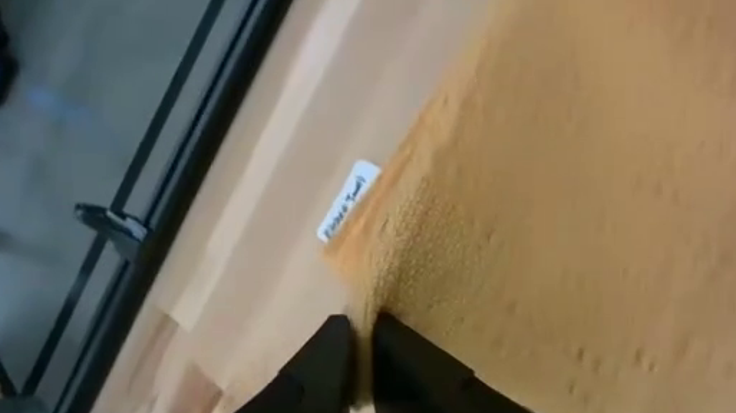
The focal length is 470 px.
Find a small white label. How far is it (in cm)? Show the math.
Position in the image: (343, 201)
Opposite edges: (320, 239), (371, 163)
Apparent size = sqrt((371 - 320)^2 + (239 - 163)^2) = 92 px
Physical size ≈ 5.1 cm
Depth = focal length * physical size / apparent size = 470 * 5.1 / 92 = 26.1 cm
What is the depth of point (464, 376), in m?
0.072
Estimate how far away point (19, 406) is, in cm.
119.5
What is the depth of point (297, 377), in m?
0.072
